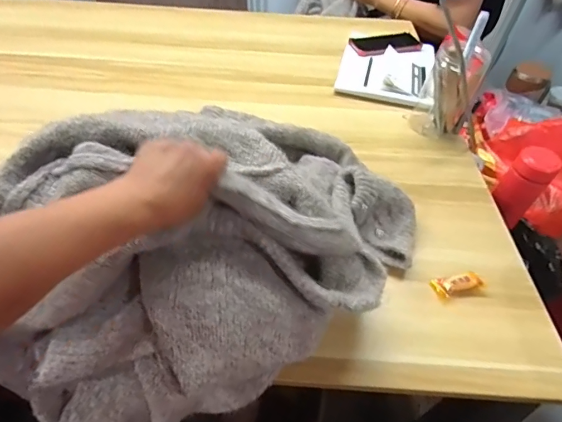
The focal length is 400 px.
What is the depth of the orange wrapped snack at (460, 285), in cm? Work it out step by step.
Endpoints: (433, 289), (482, 280)
Actual span ≈ 6.6 cm
Apparent span = √((482 - 433)² + (289 - 280)²) = 50 px
Distance = focal length × actual span / apparent span = 400 × 6.6 / 50 = 52.8 cm
